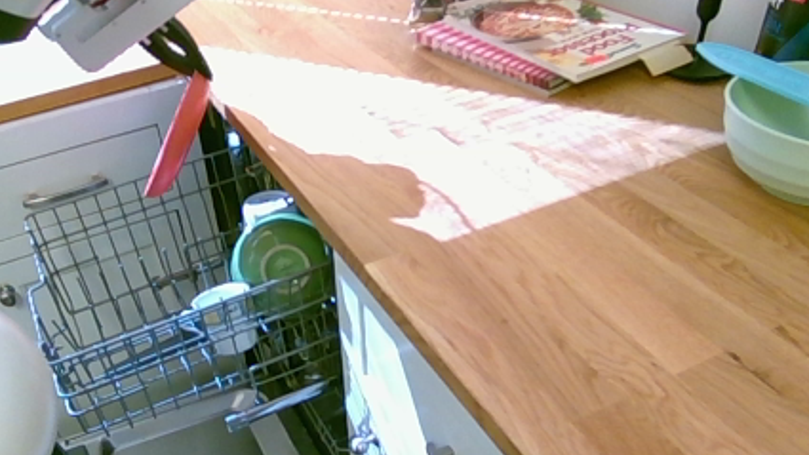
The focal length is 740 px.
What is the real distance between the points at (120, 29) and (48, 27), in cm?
8.6
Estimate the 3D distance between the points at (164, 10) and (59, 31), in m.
0.12
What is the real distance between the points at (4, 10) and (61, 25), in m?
0.19
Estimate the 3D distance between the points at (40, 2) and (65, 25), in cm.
16.6
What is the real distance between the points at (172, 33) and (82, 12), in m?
0.10
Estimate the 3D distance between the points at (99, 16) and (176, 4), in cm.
8.8
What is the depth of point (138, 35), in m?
0.86
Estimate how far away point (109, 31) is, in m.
0.85
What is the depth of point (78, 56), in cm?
87.7
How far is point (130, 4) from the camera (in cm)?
83.0
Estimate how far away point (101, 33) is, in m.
0.85
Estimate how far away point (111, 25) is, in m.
0.85
